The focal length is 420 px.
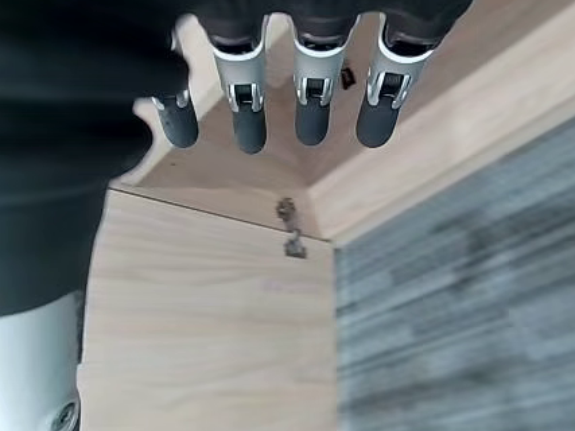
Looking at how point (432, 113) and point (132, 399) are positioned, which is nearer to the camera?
point (132, 399)

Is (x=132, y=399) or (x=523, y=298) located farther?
(x=523, y=298)

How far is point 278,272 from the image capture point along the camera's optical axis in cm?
64.5

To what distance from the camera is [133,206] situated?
0.462 m

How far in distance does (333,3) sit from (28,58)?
0.055 meters

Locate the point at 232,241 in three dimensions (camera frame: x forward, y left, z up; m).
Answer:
(0.578, 0.076, -0.035)

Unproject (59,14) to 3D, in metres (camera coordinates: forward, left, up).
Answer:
(0.043, 0.024, 0.021)

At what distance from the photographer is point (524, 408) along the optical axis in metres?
0.608

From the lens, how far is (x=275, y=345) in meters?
0.607

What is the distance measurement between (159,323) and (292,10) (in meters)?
0.432

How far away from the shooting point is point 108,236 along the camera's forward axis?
16.88 inches

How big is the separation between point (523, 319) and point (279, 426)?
362 millimetres

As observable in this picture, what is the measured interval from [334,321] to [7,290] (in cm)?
72.7

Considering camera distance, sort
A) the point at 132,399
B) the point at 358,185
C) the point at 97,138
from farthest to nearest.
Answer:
the point at 358,185 > the point at 132,399 > the point at 97,138

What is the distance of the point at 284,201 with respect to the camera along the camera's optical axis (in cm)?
71.1

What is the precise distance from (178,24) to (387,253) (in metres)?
0.721

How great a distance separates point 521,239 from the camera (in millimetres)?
646

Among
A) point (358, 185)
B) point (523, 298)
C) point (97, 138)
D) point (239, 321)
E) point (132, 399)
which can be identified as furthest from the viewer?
point (358, 185)

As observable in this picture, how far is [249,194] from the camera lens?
640 millimetres

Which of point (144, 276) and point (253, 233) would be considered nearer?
point (144, 276)

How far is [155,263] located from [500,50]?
0.538 m

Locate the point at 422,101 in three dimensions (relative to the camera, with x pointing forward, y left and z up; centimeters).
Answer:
(69.0, -19.7, 17.0)

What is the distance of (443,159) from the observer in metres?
0.661
